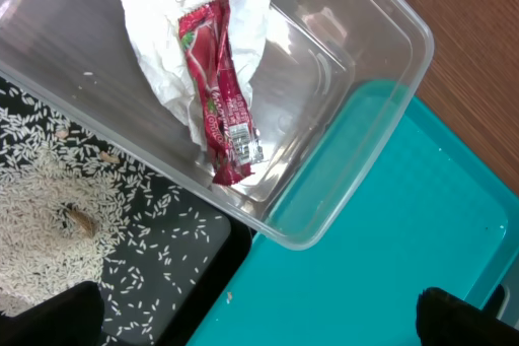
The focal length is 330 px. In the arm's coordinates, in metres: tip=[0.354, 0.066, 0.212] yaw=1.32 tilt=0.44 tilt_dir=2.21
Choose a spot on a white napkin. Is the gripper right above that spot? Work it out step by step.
White napkin: at (153, 15)
Where the gripper would land: (192, 193)
Offset right in the image ≈ -0.031 m
Offset up in the image ≈ 0.137 m
Image right, in the arm's axes = (cos(yaw), sin(yaw)) = (cos(1.32), sin(1.32)) = (0.248, 0.969)
Image up, in the arm's axes = (-sin(yaw), cos(yaw)) = (-0.969, 0.248)
Move = offset right × image right + offset up × image up = -0.031 × (0.248, 0.969) + 0.137 × (-0.969, 0.248) = (-0.140, 0.004) m
New position = tip + move = (0.354, 0.066) + (-0.140, 0.004) = (0.214, 0.070) m
Distance to move = √((-0.140)² + 0.004²) = 0.140 m
Lined up (within 0.02 m)? 0.140 ≥ 0.02, so no
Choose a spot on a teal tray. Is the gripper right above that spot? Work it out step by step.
Teal tray: at (428, 231)
Where the gripper would land: (192, 193)
Offset right in the image ≈ 0.267 m
Offset up in the image ≈ -0.052 m
Image right, in the arm's axes = (cos(yaw), sin(yaw)) = (cos(1.32), sin(1.32)) = (0.248, 0.969)
Image up, in the arm's axes = (-sin(yaw), cos(yaw)) = (-0.969, 0.248)
Move = offset right × image right + offset up × image up = 0.267 × (0.248, 0.969) + (-0.052) × (-0.969, 0.248) = (0.117, 0.246) m
New position = tip + move = (0.354, 0.066) + (0.117, 0.246) = (0.471, 0.312) m
Distance to move = √(0.117² + 0.246²) = 0.272 m
Lined up (within 0.02 m)? 0.272 ≥ 0.02, so no
